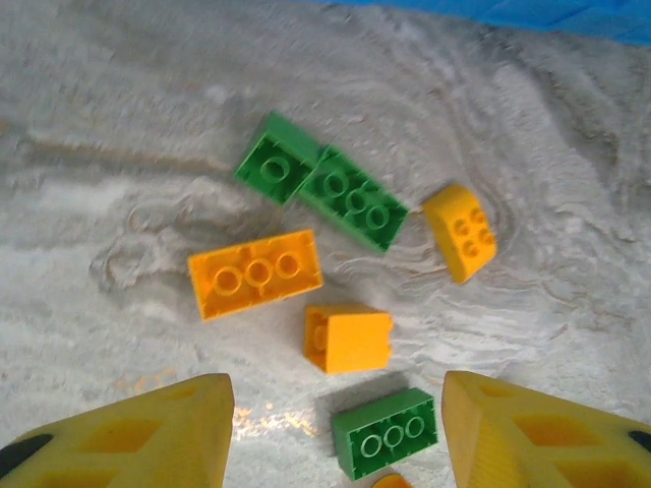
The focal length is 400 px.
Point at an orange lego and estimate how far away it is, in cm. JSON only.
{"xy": [240, 277], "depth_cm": 19.6}
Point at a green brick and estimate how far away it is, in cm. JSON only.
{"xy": [385, 431], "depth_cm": 23.9}
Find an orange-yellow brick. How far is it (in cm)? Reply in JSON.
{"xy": [347, 336], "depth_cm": 21.3}
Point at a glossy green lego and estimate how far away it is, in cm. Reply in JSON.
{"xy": [338, 188], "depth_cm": 22.2}
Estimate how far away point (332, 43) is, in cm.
23.7
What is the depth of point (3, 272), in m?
0.173
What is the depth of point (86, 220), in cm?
18.6
